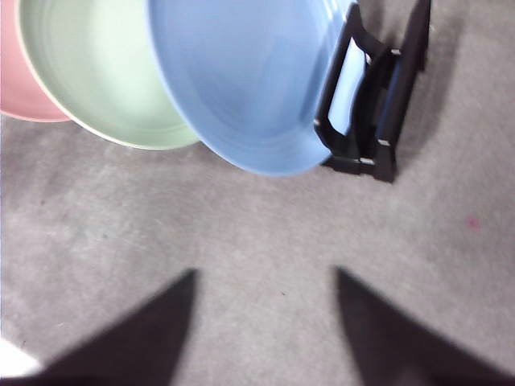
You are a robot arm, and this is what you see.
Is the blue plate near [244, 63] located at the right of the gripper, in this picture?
no
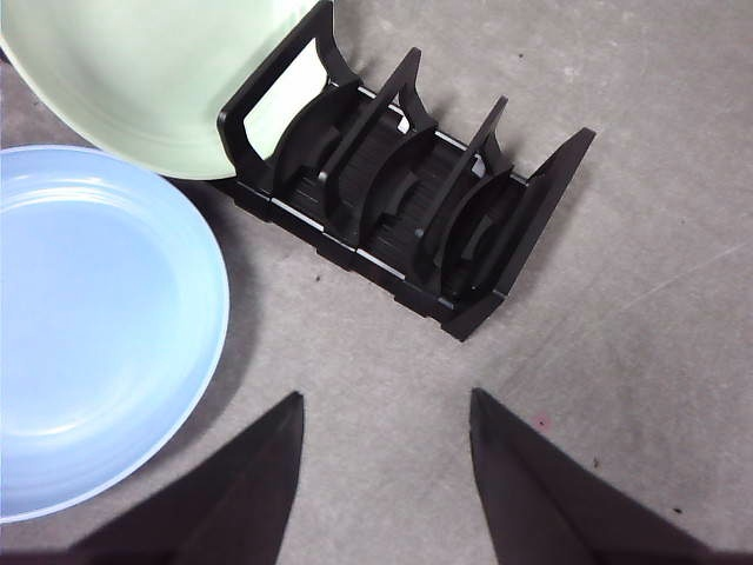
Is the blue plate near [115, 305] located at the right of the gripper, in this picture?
no
